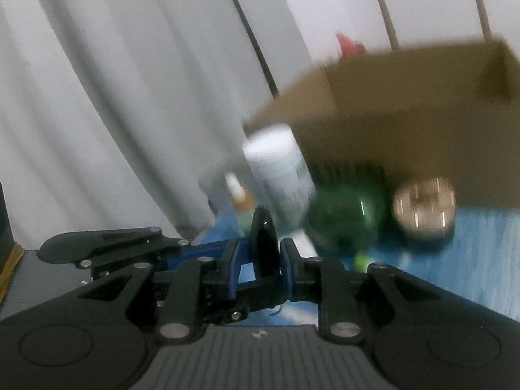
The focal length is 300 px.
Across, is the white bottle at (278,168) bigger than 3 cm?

yes

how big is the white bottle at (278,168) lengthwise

11.0 cm

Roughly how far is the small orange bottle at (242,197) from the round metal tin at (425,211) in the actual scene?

16.7 cm

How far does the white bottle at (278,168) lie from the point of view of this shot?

27.6 cm

